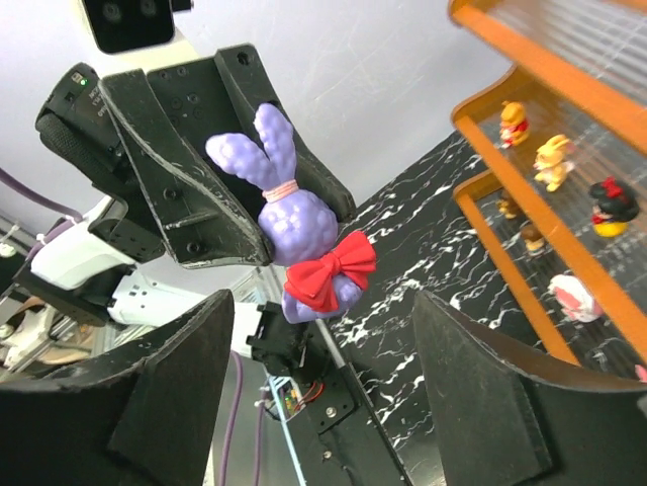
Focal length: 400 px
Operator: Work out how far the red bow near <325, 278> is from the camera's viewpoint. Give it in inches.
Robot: 6.1 inches
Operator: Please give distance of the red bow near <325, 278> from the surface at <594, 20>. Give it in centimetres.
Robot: 34.7 centimetres
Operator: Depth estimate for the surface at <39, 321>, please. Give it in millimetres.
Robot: 1199 millimetres
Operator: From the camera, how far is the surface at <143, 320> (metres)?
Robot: 0.509 metres
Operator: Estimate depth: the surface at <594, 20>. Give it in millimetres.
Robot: 327 millimetres
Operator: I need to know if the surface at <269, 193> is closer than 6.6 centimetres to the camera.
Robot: No
